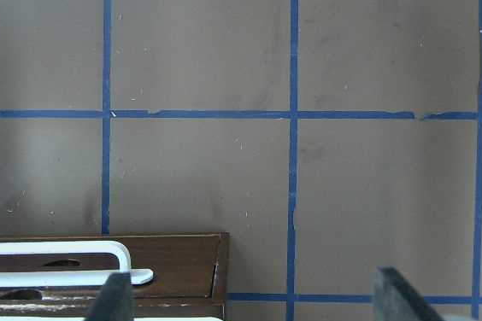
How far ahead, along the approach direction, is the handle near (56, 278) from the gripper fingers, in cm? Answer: 21.6
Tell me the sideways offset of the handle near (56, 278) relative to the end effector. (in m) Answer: 0.174 left
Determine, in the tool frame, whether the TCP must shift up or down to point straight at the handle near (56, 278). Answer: down
